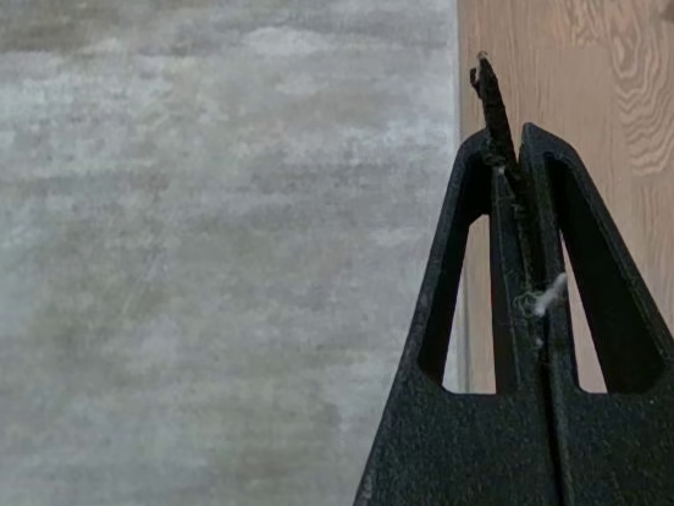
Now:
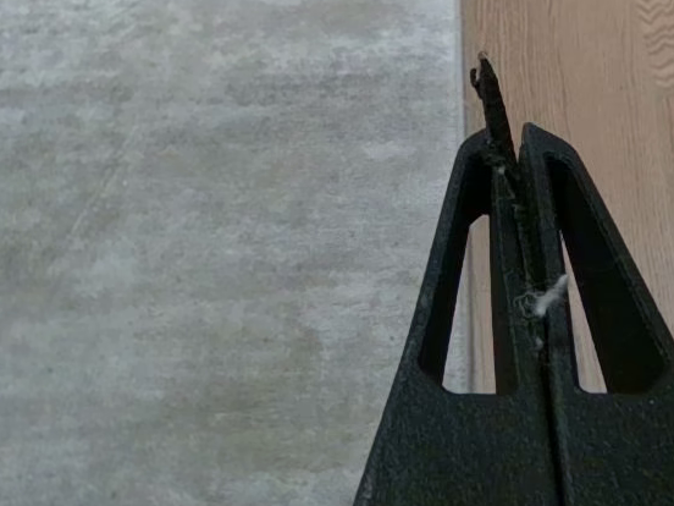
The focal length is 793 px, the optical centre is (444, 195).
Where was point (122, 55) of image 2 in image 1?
[158, 144]
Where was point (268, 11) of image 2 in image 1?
[287, 101]
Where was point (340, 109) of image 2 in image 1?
[353, 198]
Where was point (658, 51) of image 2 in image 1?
[635, 141]
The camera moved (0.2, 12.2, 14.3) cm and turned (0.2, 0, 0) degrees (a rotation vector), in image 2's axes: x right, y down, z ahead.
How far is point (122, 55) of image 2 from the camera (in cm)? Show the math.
In image 1: (158, 144)
Lens distortion: small
Corrected for the turn = (158, 144) rotated by (-0.2, 0, 0) degrees = (158, 147)
Disparity in y = 147 - 55 = 92 px
Pixels from centre = 147 - 195 = -48 px
Depth = (focal length × move down - pixels from centre × move ahead) / disparity = (793 × 12.2 - (-48) × 14.3) / 92 = (9674.6 - (-686.4)) / 92 = 10361 / 92 = 112.6 cm
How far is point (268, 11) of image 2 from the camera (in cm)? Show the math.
In image 1: (287, 101)
Lens distortion: small
Corrected for the turn = (287, 101) rotated by (-0.2, 0, 0) degrees = (287, 104)
Disparity in y = 104 - 11 = 93 px
Pixels from centre = 104 - 195 = -91 px
Depth = (focal length × move down - pixels from centre × move ahead) / disparity = (793 × 12.2 - (-91) × 14.3) / 93 = (9674.6 - (-1301.3)) / 93 = 10975.9 / 93 = 118.0 cm
